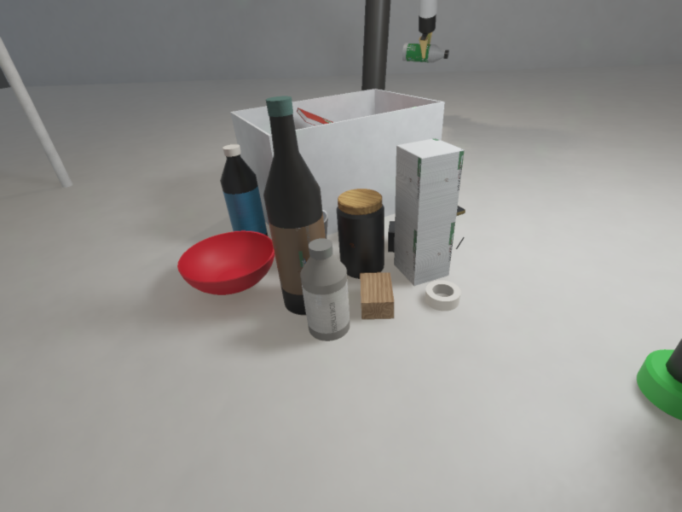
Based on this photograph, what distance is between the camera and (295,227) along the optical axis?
468 millimetres

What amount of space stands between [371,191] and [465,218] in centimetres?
29.4

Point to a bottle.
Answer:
(291, 203)

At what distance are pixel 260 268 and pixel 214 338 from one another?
0.123 metres

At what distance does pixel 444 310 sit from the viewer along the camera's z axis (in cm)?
53.7

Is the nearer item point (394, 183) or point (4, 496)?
point (4, 496)

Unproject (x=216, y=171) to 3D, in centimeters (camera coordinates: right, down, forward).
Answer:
(-39.6, -26.9, 114.5)

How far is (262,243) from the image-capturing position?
2.172ft

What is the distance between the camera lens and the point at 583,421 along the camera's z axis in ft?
1.256

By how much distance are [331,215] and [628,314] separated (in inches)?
20.06

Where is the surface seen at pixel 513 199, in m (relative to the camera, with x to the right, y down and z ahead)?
(0.403, -0.132, 0.841)

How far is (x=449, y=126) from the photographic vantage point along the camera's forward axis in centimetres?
141.9

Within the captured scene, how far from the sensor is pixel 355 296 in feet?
1.902

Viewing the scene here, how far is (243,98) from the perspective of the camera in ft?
7.597

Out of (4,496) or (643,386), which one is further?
(643,386)

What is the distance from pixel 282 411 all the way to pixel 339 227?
28.7cm

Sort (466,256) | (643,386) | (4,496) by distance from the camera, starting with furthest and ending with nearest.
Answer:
(466,256) > (643,386) > (4,496)

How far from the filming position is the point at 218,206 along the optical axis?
2.984 ft

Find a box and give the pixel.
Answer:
(425, 208)

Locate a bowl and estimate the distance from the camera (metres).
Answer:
(227,262), 0.671 metres
